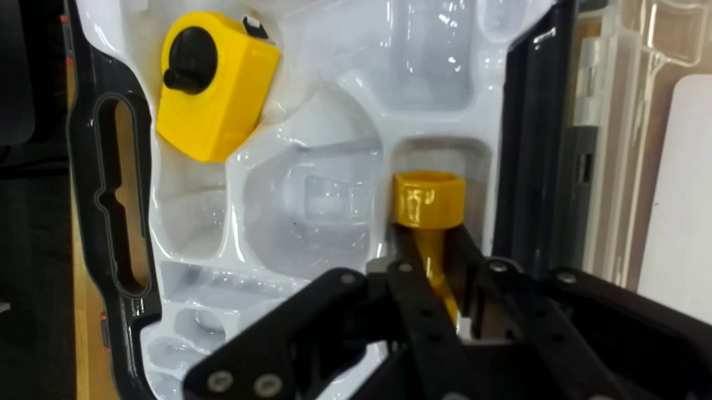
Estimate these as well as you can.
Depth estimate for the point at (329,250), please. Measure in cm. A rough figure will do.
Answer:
19 centimetres
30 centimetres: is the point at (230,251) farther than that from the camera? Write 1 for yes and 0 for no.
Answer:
0
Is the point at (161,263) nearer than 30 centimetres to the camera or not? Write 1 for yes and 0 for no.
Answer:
1
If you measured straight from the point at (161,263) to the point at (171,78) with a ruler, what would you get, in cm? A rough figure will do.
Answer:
9 centimetres
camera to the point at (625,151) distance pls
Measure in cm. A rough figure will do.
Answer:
18 centimetres
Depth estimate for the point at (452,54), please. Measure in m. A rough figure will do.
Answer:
0.17 metres
